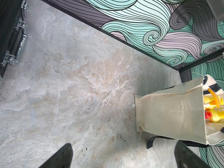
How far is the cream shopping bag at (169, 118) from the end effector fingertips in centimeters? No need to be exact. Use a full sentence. The cream shopping bag at (169, 118) sits 28 cm from the gripper's fingertips.
